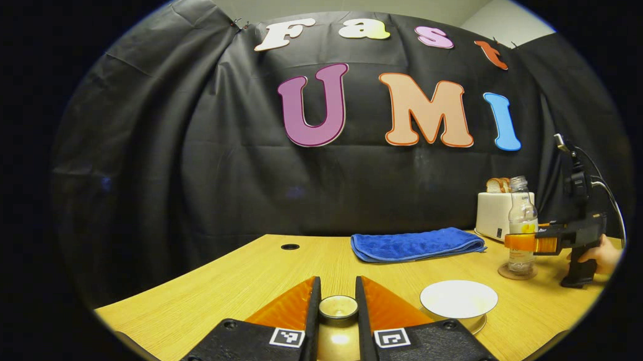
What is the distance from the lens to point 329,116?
2.012ft

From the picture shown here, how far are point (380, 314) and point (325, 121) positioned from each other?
62.5cm

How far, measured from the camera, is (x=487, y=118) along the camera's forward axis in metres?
0.538

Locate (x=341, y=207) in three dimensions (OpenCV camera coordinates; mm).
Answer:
(68, 102, 654)

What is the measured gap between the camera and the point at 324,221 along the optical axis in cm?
66.4

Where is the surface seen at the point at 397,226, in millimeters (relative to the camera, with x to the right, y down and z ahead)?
(258, 177, 621)

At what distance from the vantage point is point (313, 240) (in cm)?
62.4

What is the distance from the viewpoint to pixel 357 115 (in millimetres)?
624

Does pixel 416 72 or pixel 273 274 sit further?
pixel 416 72

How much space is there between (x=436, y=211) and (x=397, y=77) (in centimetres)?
56.8

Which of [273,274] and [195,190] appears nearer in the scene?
[273,274]

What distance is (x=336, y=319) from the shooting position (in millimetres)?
88

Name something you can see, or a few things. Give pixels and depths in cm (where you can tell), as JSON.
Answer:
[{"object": "lid", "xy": [339, 308], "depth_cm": 9.8}, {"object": "cup", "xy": [458, 300]}, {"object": "toaster", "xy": [492, 214], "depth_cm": 43.6}]

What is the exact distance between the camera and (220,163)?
2.109 feet

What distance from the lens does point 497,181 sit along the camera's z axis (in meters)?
0.437

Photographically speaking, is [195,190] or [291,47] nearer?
[195,190]

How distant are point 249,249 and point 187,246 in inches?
10.36

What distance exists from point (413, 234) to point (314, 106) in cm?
57.2
